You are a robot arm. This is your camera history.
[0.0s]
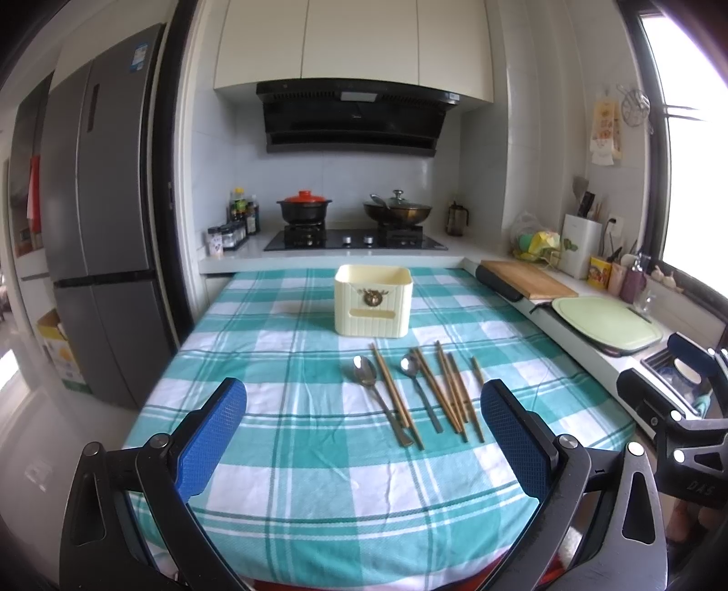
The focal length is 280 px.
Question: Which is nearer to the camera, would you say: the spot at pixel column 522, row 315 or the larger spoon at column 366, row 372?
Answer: larger spoon at column 366, row 372

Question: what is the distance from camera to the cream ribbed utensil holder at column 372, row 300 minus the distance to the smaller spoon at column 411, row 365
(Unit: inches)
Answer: 3.0

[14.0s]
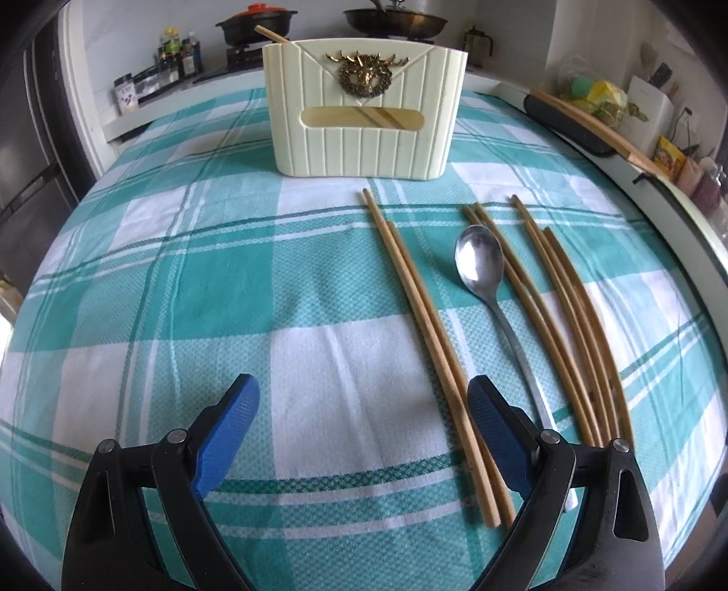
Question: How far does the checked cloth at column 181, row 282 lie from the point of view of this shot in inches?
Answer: 6.3

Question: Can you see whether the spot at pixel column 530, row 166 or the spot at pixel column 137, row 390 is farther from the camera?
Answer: spot at pixel column 530, row 166

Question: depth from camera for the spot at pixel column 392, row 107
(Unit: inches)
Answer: 7.0

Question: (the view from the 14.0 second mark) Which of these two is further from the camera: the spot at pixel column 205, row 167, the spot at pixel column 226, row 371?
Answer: spot at pixel column 205, row 167

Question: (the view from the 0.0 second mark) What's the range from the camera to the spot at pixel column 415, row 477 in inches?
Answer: 11.7

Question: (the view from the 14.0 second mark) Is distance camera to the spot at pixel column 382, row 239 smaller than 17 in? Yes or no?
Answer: Yes.

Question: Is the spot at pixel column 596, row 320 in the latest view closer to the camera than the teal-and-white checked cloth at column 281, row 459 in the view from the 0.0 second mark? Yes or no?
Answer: Yes.

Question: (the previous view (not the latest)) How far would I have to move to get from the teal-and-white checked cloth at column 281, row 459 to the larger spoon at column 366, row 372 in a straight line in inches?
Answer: 8.3

